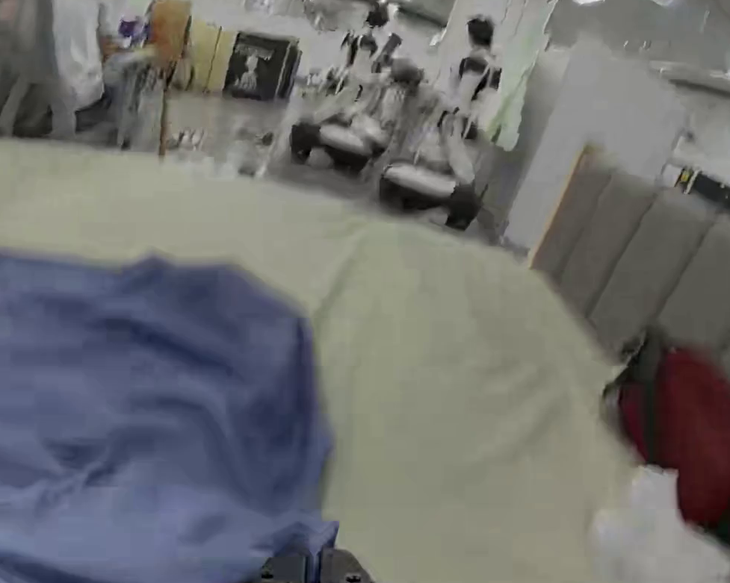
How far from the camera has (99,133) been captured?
116.8cm

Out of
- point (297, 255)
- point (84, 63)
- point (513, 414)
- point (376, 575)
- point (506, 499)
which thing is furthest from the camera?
point (84, 63)

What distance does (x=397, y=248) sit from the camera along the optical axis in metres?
0.829

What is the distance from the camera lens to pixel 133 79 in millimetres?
1160

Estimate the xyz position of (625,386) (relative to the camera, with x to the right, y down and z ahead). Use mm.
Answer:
(366, 116, 517)

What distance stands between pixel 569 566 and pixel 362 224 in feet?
2.417

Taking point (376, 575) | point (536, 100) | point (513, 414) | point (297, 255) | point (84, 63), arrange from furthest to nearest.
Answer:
point (536, 100)
point (84, 63)
point (297, 255)
point (513, 414)
point (376, 575)

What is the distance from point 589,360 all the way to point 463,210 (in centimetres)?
226.8

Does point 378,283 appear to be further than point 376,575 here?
Yes

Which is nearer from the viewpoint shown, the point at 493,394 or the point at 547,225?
the point at 493,394

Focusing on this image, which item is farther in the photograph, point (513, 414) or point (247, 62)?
point (247, 62)

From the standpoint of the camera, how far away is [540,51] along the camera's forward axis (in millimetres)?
3121

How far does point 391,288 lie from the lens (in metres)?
0.654

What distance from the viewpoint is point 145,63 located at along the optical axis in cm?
115.9

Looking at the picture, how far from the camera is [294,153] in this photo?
11.482 ft

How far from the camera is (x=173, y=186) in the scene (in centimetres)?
78.0

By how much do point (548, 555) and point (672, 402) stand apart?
0.290m

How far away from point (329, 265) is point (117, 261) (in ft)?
1.011

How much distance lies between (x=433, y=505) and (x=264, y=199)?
706 millimetres

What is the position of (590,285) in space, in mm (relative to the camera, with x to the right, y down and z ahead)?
(479, -28, 835)

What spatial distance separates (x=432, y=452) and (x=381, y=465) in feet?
0.189

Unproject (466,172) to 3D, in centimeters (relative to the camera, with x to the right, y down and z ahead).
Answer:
(70.7, -84.0, 287.3)

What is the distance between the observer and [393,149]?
147.82 inches
